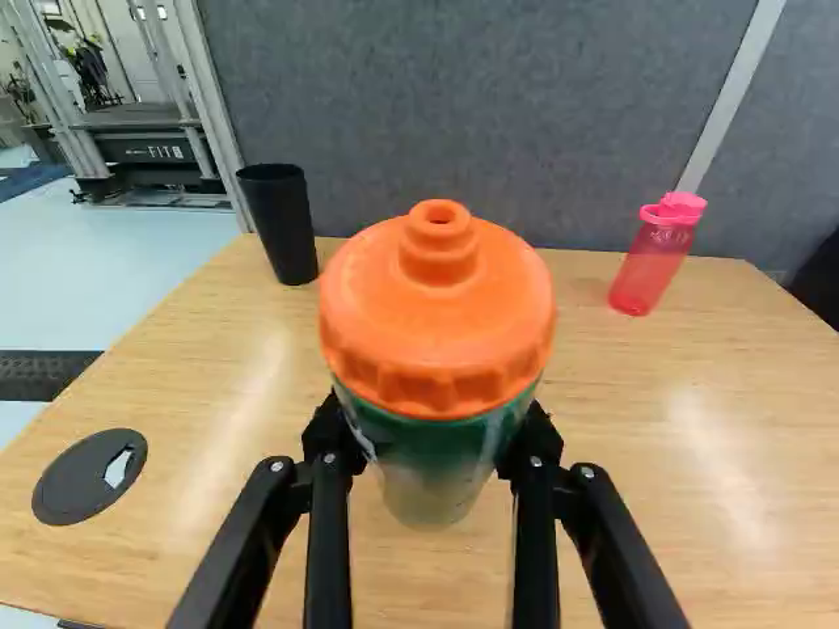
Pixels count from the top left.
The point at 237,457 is 0.0 centimeters above the table.
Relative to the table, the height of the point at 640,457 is 0.0 centimeters.
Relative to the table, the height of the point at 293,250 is 6.0 centimeters.
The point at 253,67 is 26.6 centimeters above the table.
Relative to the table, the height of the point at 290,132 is 17.6 centimeters.
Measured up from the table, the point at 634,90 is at 26.1 centimeters.
